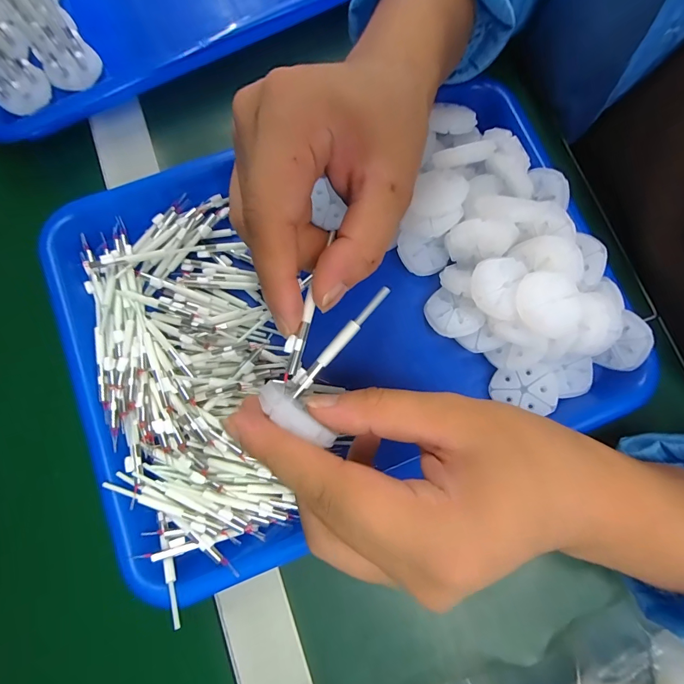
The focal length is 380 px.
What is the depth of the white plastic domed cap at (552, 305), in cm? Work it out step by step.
Edges: (549, 271), (549, 338)
Physical size ≈ 3.8 cm
Apparent size = 338 − 271 = 67 px
Depth = focal length × physical size / apparent size = 380 × 3.8 / 67 = 21.6 cm
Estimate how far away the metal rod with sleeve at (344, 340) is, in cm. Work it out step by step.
Edges: (390, 291), (292, 393)
Physical size ≈ 6.4 cm
Apparent size = √((390 − 292)² + (393 − 291)²) = 141 px
Depth = focal length × physical size / apparent size = 380 × 6.4 / 141 = 17.2 cm
